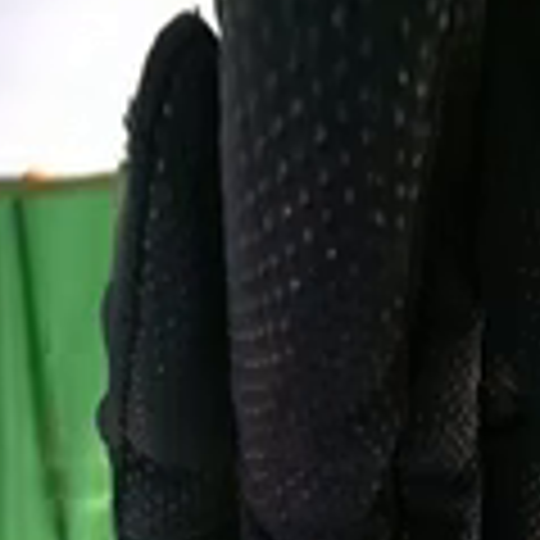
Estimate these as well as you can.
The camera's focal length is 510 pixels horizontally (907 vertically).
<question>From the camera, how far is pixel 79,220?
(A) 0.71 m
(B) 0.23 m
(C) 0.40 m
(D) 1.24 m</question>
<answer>D</answer>
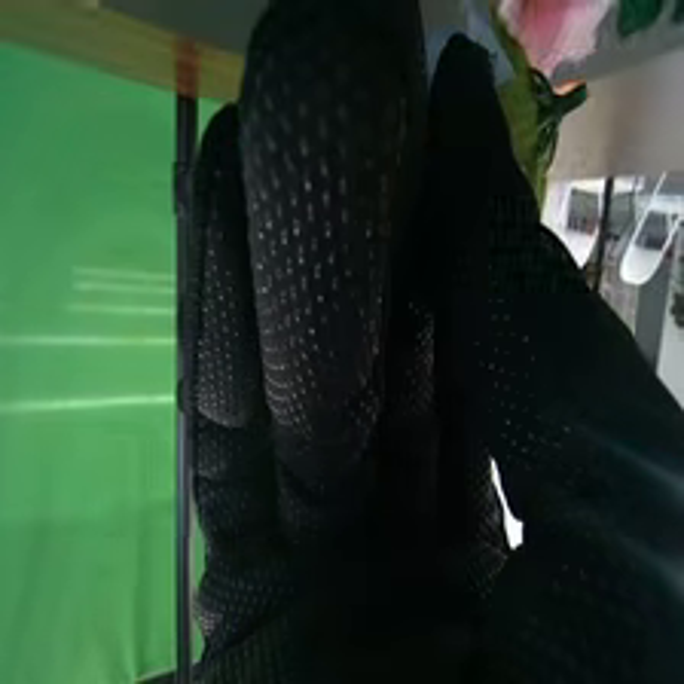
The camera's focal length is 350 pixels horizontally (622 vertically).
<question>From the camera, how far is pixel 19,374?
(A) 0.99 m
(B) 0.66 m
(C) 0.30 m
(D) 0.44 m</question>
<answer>A</answer>
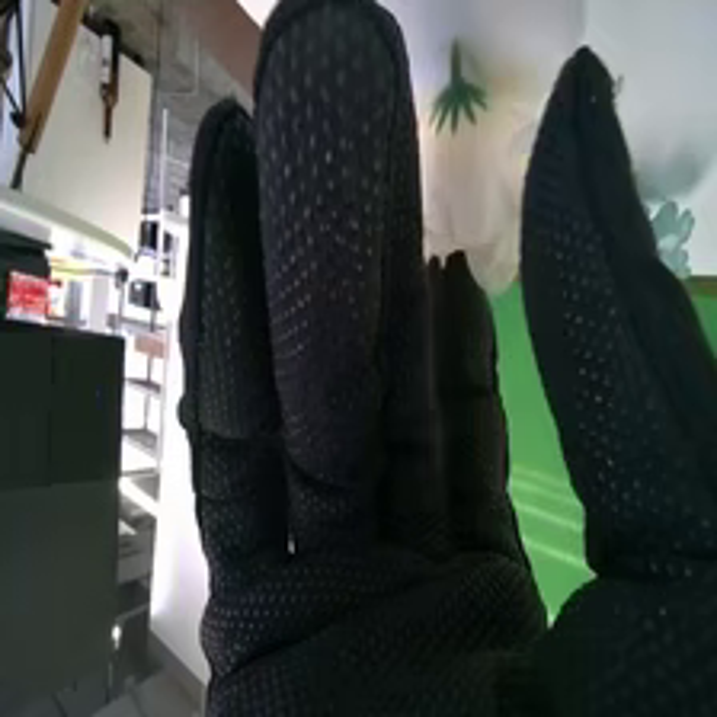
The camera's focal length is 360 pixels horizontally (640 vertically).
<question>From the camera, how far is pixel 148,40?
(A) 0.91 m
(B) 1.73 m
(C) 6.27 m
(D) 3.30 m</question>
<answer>B</answer>
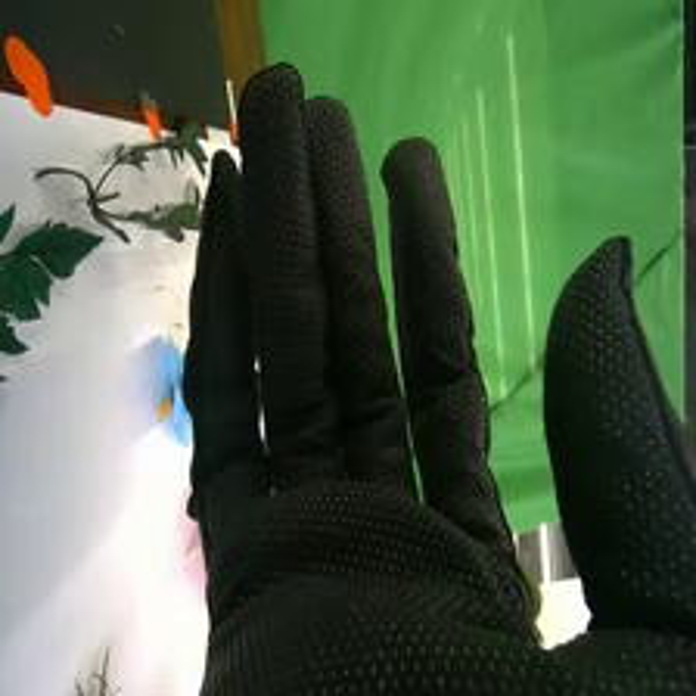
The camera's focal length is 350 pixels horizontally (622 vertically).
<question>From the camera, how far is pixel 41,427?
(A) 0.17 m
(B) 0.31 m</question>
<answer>A</answer>
